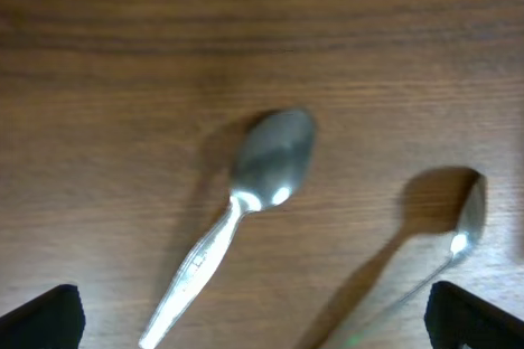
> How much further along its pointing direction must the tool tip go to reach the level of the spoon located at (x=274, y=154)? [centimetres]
About 6.4 centimetres.
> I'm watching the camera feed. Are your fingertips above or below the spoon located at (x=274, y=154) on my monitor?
Below.
